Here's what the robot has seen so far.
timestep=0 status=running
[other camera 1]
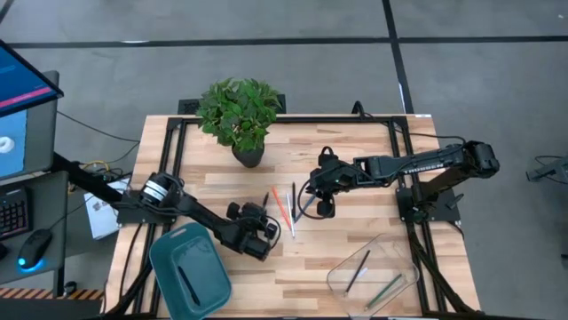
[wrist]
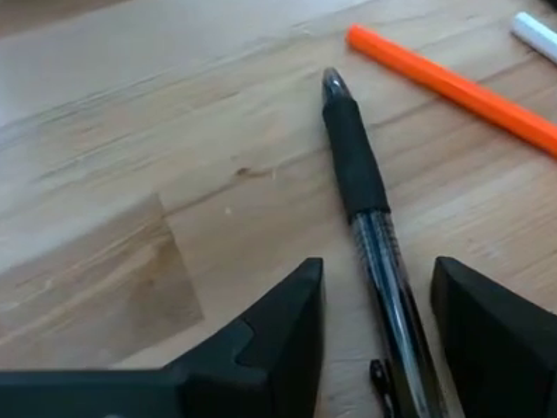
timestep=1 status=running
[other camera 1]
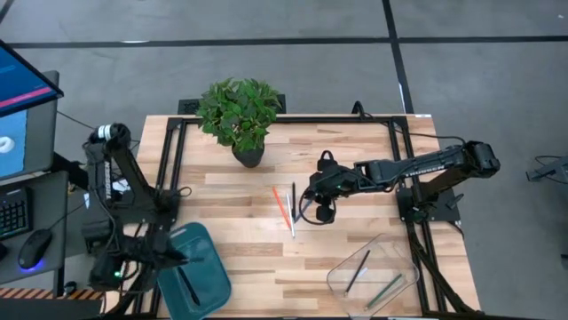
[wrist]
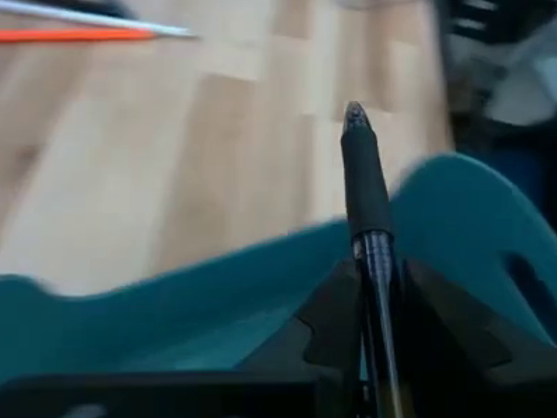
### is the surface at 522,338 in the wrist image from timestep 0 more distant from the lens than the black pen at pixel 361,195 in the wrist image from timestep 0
no

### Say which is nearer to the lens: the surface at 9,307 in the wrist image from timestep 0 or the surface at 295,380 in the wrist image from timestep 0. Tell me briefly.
the surface at 295,380 in the wrist image from timestep 0

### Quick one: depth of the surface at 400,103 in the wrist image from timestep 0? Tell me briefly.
Around 5.1 inches.

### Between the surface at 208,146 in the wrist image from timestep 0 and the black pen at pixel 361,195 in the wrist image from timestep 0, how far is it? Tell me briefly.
About 1.8 inches.

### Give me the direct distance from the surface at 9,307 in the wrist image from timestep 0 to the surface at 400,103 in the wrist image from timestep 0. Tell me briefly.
That's roughly 4.4 inches.

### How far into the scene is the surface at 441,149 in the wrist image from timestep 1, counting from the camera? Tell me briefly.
Approximately 16.3 inches.

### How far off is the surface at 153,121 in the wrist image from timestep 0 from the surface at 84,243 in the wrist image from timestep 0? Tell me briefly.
Around 1.6 inches.

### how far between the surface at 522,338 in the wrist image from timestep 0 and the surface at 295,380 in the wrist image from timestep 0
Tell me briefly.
1.4 inches or so.

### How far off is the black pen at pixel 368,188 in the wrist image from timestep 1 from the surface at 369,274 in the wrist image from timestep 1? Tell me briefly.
Just about 1.0 inches.

